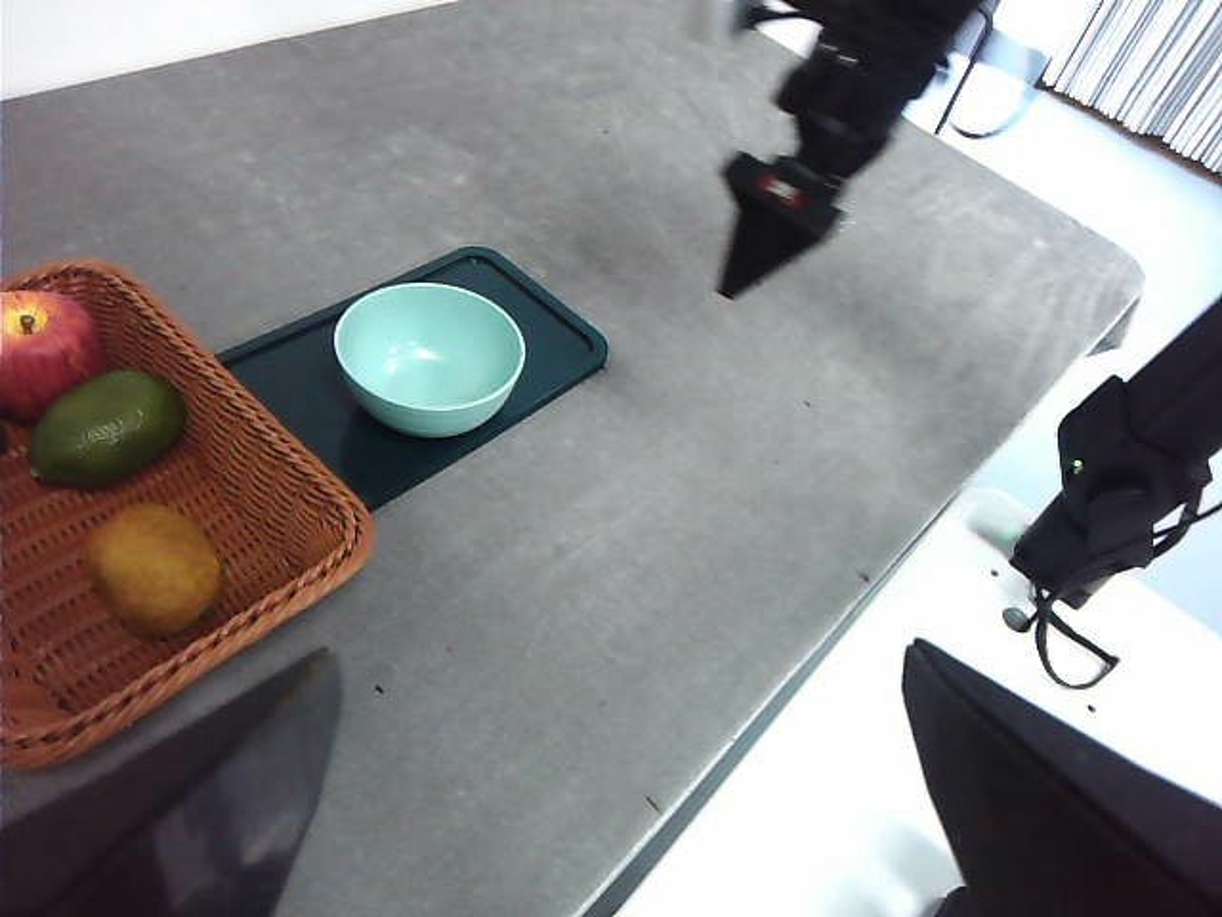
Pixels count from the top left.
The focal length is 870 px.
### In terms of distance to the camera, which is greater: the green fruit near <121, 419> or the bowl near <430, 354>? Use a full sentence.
Of the green fruit near <121, 419> and the bowl near <430, 354>, the camera is farther from the bowl.

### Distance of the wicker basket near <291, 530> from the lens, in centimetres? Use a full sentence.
From the viewpoint of this photo, the wicker basket near <291, 530> is 49.1 centimeters away.

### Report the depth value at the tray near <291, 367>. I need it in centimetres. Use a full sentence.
The camera is separated from the tray near <291, 367> by 60.7 centimeters.

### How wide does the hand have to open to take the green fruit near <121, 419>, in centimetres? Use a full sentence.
From the image, the width of the green fruit near <121, 419> is estimated at 5.4 centimeters.

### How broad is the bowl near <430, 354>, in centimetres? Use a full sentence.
Side to side, the width of the bowl near <430, 354> is about 12.0 centimeters.

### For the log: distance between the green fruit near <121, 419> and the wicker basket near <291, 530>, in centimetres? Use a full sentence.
Measured in 3D, the distance from the green fruit near <121, 419> to the wicker basket near <291, 530> is 10.9 centimeters.

